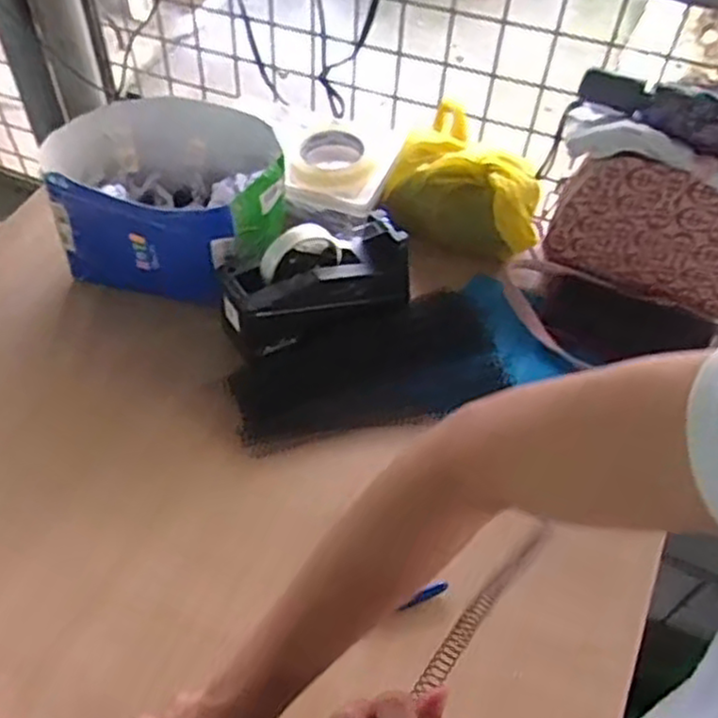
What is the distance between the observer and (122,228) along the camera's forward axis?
31.72 inches

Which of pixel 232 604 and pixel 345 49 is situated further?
pixel 345 49

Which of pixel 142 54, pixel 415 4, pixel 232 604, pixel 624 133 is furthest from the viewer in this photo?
pixel 142 54

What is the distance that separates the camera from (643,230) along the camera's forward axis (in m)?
0.89

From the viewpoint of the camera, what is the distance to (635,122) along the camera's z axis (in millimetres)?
859

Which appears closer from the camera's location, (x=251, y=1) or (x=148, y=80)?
(x=251, y=1)

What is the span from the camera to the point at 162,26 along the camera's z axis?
42.84 inches

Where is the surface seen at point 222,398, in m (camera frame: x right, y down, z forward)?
(-0.151, 0.045, 0.794)

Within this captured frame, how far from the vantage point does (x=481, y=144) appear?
1.03 m

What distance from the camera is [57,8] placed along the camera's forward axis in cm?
103.4

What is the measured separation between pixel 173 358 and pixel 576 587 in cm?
50.7

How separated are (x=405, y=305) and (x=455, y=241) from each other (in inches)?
6.09

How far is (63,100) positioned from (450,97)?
0.59 m

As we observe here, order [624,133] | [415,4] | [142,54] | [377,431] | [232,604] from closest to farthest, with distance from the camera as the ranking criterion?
[232,604]
[377,431]
[624,133]
[415,4]
[142,54]

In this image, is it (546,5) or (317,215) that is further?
(317,215)

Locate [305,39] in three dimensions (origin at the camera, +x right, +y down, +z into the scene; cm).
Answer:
(-7.5, -41.7, 101.9)

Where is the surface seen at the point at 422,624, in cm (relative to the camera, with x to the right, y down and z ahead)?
(5.5, 23.2, 62.0)

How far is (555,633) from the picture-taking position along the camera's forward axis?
63.2 centimetres

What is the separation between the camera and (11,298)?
3.010ft

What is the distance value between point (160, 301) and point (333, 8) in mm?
423

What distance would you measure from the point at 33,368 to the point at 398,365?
447 millimetres

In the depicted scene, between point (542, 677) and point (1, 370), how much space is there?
69.8 cm

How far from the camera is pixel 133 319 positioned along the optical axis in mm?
903
